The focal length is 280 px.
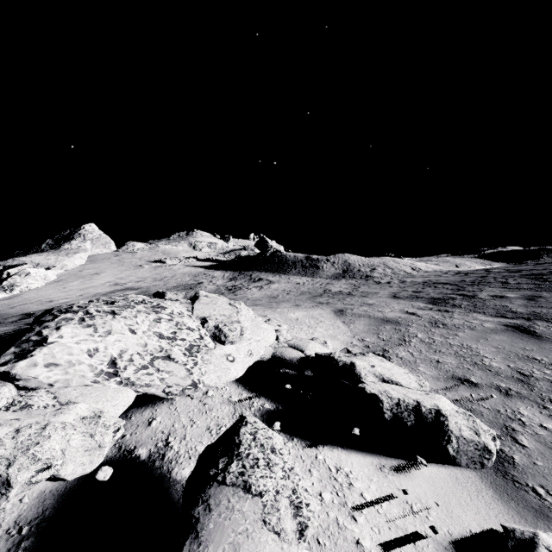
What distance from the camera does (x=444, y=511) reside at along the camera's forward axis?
193 centimetres

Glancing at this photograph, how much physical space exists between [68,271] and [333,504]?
36.5 metres

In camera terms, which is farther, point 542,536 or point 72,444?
point 542,536

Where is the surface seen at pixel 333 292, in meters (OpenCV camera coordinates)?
(3.21, 0.94, 15.47)

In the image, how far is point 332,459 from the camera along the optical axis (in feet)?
7.45

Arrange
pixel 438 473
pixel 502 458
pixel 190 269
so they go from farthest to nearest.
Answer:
pixel 190 269, pixel 502 458, pixel 438 473

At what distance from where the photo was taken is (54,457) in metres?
1.32

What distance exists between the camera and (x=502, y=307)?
24.9 feet

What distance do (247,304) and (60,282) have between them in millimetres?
22577

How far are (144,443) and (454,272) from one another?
1000 inches

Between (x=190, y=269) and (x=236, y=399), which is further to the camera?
(x=190, y=269)

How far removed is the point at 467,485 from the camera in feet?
7.22

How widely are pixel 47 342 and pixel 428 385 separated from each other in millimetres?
3677

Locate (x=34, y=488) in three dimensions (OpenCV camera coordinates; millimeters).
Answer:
(-1618, 1427, 1853)

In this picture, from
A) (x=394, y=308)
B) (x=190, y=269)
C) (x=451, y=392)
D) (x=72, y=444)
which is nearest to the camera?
(x=72, y=444)

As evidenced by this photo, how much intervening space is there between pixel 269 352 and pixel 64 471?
239 cm

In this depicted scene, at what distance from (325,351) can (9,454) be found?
3321 millimetres

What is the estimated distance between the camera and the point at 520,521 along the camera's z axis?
1.94 m

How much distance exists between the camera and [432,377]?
4.01m

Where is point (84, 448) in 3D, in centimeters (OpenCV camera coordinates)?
(-101, 91, 146)

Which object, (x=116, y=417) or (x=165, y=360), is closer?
(x=116, y=417)

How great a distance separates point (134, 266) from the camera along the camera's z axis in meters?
34.3

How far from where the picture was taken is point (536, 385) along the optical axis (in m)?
3.55
